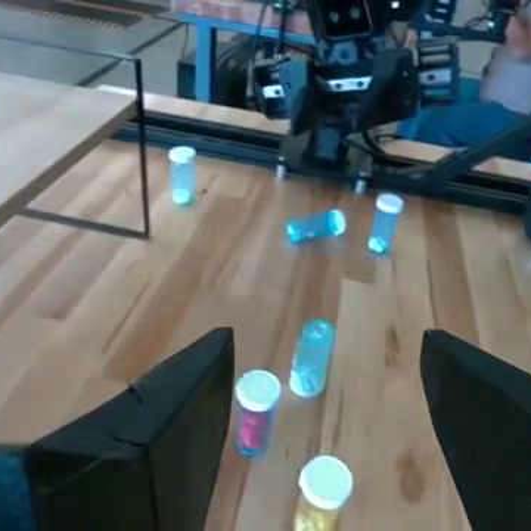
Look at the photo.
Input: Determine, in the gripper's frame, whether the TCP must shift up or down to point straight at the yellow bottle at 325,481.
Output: down
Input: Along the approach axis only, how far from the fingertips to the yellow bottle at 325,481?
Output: 4.0in
